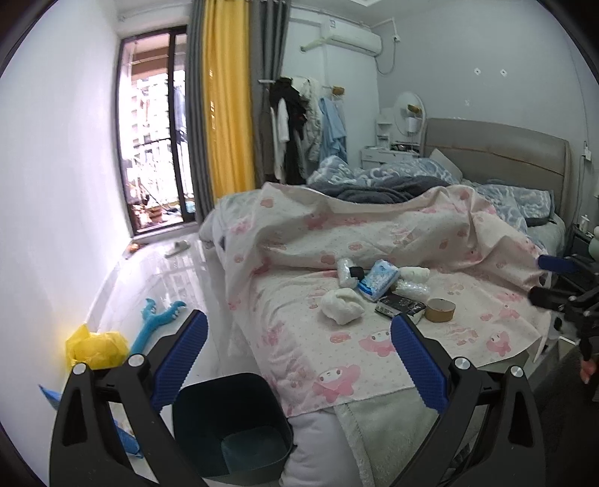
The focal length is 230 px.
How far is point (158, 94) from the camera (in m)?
2.071
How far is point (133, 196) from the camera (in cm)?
194.7
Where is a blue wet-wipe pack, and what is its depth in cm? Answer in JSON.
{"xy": [383, 272], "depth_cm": 38.8}
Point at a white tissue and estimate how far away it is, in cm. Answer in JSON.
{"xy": [340, 305], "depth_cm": 32.1}
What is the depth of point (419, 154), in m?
1.925
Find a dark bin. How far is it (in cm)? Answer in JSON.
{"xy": [231, 428], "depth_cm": 49.1}
